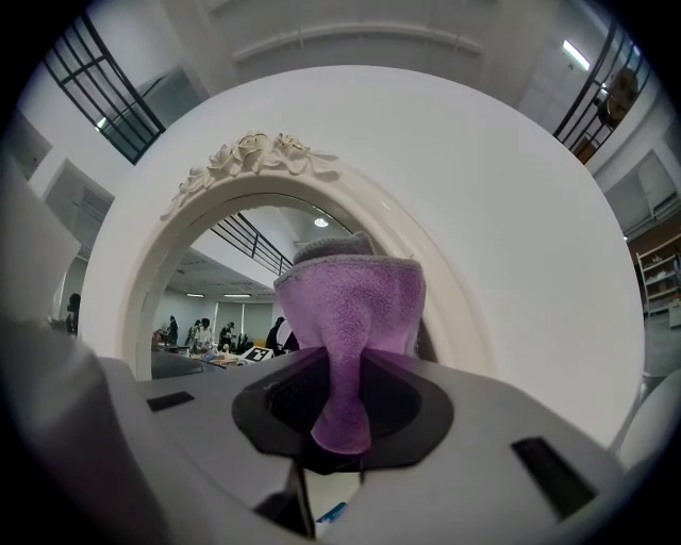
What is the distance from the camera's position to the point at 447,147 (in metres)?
0.142

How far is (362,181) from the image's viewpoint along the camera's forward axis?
0.453 feet

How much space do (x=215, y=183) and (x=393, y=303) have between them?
26.9cm

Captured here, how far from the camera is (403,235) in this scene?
118 millimetres

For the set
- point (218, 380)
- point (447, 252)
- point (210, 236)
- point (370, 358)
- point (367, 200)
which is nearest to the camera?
point (218, 380)

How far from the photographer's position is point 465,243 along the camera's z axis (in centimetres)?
10.9

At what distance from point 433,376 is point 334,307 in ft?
0.214

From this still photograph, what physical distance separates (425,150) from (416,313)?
0.172 m

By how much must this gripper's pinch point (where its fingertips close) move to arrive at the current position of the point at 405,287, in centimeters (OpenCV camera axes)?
(5.0, -4.2, 0.1)

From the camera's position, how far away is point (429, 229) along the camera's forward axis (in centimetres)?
11.7

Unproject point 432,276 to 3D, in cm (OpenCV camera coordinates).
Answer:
(6.3, 0.3, 10.6)

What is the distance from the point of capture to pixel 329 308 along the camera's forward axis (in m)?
0.098

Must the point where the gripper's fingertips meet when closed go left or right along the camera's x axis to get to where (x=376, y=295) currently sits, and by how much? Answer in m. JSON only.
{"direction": "right", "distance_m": 0.028}

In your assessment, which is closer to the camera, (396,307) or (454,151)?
(396,307)

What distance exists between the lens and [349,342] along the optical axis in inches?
3.76

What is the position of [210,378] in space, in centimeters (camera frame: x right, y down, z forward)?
(-5.5, 4.4, 4.8)

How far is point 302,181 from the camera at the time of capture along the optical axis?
15.2cm

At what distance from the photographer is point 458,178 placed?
0.128 m

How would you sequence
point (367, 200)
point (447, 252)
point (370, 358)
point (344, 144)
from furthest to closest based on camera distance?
1. point (344, 144)
2. point (367, 200)
3. point (447, 252)
4. point (370, 358)

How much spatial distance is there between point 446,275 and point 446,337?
0.144 feet

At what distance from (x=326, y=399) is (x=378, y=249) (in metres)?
0.115

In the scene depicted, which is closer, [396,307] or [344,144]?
[396,307]

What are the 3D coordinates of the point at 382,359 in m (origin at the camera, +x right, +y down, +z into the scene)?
(0.022, 0.050, 0.084)

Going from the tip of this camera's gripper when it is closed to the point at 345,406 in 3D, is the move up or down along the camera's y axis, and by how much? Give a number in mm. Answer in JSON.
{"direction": "down", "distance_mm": 42}

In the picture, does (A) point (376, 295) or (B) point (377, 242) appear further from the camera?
(B) point (377, 242)

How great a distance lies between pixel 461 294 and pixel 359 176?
134mm

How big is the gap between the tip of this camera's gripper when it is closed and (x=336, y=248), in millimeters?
69
